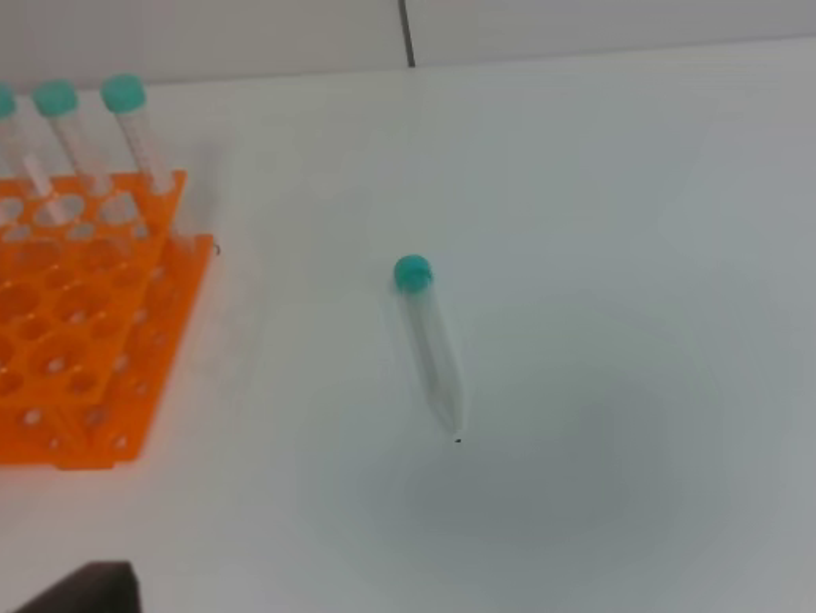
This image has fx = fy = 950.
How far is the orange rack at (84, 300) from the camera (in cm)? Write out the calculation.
True size: about 14.2 cm
Opposite edges: (93, 198), (93, 468)
Size in the image = 468 - 198 = 270 px
Depth = focal length * true size / size in the image = 950 * 14.2 / 270 = 50.0 cm
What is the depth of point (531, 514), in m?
0.438
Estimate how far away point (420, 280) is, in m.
0.536
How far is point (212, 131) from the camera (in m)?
0.655
